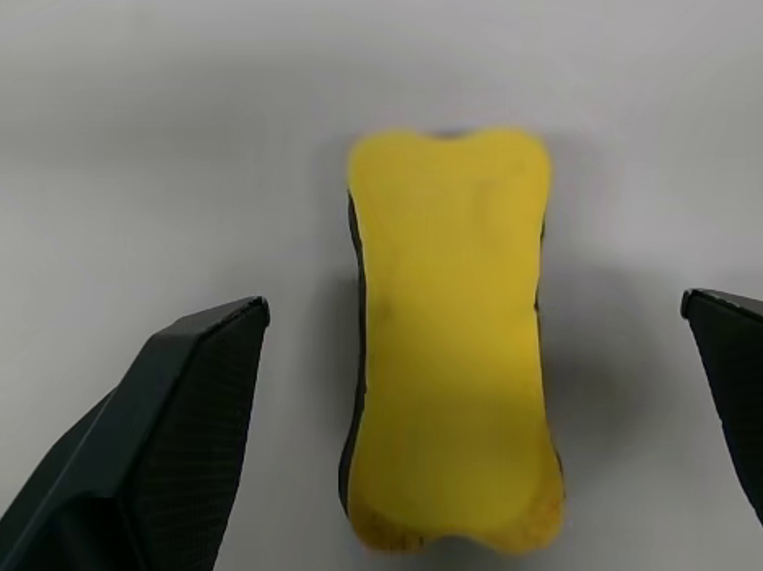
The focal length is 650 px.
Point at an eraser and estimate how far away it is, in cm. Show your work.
Position in the image: (449, 337)
Opposite edges: (453, 137), (453, 536)
Size in the image = 536 − 137 = 399 px
True size ≈ 6.6 cm
Depth = focal length × true size / size in the image = 650 × 6.6 / 399 = 10.8 cm
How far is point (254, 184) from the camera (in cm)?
13.5
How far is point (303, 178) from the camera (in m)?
0.135
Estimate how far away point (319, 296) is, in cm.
12.7
